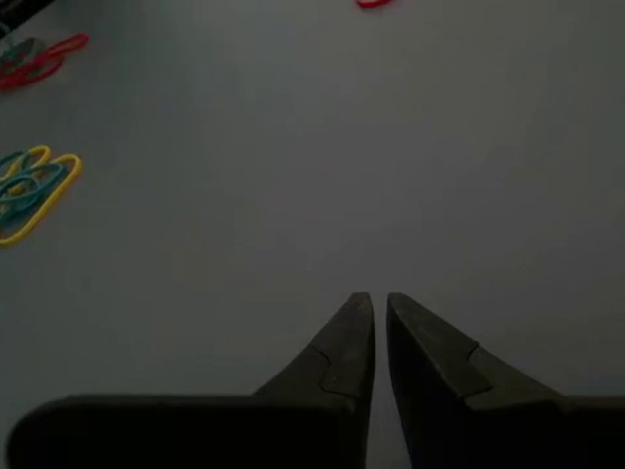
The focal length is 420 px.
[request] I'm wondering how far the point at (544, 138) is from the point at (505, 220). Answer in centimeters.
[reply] 4
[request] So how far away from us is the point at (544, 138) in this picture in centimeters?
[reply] 15
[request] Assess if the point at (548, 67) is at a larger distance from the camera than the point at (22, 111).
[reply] No
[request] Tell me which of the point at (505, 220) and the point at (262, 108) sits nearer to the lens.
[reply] point at (505, 220)
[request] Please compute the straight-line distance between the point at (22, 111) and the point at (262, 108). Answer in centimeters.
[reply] 24
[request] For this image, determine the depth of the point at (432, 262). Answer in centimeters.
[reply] 14
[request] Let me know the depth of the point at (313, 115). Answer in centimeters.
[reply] 21
